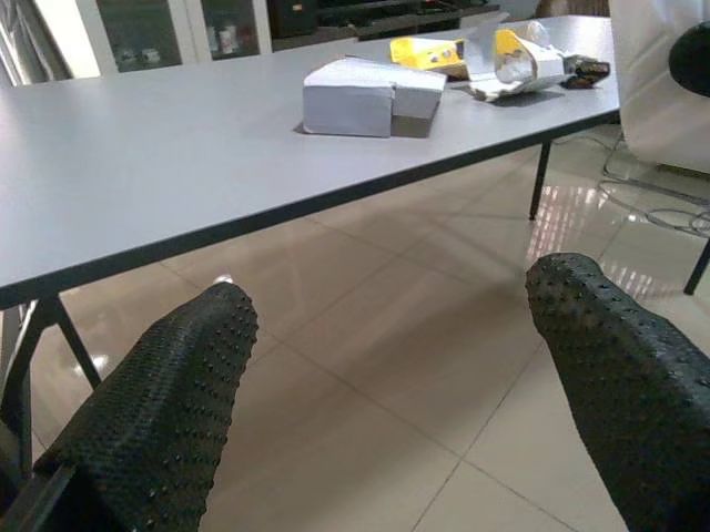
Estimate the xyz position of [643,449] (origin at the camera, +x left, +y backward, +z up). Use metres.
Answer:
(-0.039, -0.063, -0.025)

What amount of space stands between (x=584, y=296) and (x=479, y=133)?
1.534ft

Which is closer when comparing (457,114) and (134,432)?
(134,432)

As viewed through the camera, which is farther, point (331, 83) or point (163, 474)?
point (331, 83)

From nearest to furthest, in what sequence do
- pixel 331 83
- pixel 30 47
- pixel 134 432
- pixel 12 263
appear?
1. pixel 134 432
2. pixel 12 263
3. pixel 331 83
4. pixel 30 47

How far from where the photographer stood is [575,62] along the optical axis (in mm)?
648

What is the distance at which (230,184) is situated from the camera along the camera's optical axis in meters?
0.409

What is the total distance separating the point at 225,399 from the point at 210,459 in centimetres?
1.1

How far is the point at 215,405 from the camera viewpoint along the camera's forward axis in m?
0.078

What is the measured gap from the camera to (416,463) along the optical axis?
92.0 cm

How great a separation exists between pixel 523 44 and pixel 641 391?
0.617 meters

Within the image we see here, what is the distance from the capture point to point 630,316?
0.238ft

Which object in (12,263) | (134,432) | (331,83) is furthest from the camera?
(331,83)

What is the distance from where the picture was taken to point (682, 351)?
64 mm

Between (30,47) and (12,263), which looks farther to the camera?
(30,47)

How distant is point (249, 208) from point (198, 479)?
0.322m

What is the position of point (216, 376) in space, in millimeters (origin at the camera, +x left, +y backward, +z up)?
(26, -79, -19)

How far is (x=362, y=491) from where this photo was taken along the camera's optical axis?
873 millimetres

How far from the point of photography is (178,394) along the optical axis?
6.5 cm

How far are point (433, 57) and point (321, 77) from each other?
0.268m

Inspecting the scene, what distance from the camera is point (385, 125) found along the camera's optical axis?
484 mm

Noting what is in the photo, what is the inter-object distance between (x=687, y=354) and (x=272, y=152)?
448mm

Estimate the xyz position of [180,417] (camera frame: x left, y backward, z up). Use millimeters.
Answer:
(27, -65, -21)
